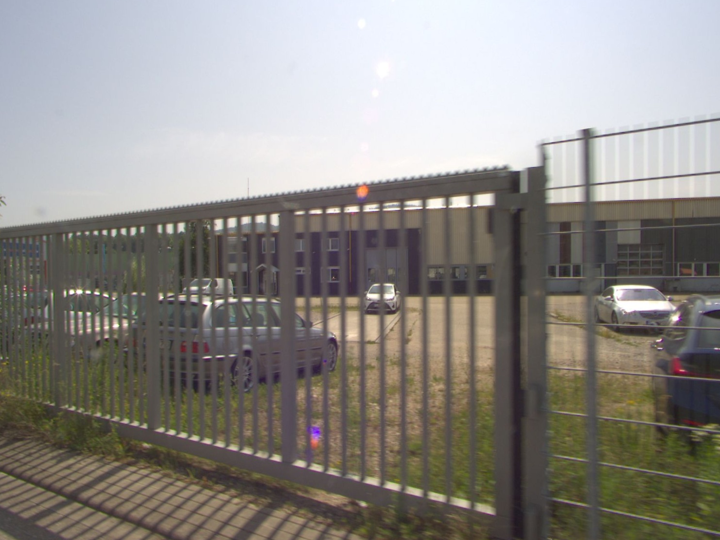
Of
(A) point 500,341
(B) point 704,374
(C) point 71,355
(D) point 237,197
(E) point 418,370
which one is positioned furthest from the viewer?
(E) point 418,370

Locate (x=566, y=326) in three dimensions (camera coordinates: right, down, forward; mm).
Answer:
(938, 251, 2222)

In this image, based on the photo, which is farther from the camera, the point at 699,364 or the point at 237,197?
the point at 699,364

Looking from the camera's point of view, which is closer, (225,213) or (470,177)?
(470,177)

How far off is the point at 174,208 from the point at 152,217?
290 millimetres

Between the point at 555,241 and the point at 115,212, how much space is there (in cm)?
374

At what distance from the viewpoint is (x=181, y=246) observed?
3.95 metres

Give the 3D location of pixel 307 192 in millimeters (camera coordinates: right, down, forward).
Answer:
(-364, -513, 3291)

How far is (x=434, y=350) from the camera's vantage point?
42.4 ft

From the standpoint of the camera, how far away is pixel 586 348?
13129mm

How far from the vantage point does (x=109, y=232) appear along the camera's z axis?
4.37 m

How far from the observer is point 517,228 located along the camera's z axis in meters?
2.62

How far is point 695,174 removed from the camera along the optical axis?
2006mm

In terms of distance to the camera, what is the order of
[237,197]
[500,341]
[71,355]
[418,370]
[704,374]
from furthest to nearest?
[418,370] → [71,355] → [704,374] → [237,197] → [500,341]

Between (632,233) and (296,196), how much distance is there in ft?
6.69

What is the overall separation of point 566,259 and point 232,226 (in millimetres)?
2449

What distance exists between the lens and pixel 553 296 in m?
2.43

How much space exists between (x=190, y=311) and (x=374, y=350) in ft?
30.5

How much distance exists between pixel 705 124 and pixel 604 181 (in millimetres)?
397

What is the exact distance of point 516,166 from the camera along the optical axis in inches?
102

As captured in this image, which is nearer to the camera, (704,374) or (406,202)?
(406,202)

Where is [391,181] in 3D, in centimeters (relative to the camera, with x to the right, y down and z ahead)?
(19, -53, 300)

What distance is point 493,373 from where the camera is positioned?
9.17m
